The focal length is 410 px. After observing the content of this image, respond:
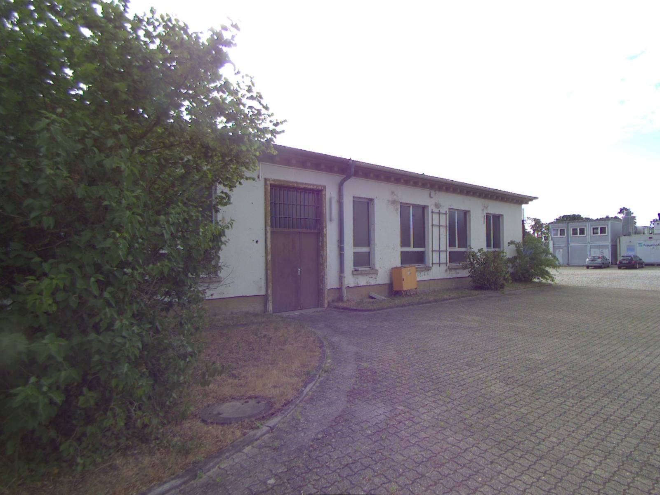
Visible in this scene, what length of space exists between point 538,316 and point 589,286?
8840mm

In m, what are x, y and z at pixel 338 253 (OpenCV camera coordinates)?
(0.26, 0.18, 12.13)

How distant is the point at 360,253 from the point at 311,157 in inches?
174

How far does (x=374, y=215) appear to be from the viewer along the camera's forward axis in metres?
13.3

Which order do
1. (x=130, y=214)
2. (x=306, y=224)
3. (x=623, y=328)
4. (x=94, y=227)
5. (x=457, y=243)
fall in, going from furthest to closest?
(x=457, y=243) > (x=306, y=224) > (x=623, y=328) > (x=130, y=214) > (x=94, y=227)

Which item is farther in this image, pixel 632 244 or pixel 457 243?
pixel 632 244

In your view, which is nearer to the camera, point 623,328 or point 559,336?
point 559,336

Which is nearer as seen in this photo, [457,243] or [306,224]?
[306,224]

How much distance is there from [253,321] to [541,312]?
7189mm

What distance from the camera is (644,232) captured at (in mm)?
47644

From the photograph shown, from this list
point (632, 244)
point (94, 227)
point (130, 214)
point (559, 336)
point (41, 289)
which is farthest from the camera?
point (632, 244)

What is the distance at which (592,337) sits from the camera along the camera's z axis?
7349 millimetres

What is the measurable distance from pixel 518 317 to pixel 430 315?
6.78 feet

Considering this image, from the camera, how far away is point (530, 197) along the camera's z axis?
2023 cm

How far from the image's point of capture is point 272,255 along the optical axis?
35.5ft

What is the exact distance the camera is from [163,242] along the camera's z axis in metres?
3.98

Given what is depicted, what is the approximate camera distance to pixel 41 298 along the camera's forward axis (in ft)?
8.63

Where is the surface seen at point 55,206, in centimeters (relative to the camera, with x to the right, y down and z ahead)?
(-194, -28, 297)

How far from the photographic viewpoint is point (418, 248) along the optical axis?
49.4ft

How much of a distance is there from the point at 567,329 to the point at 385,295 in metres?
5.74

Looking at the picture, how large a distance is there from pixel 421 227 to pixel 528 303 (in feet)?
16.1

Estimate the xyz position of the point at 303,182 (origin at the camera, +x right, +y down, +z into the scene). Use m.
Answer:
(-0.73, -1.72, 11.27)

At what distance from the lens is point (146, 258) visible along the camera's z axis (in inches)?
161
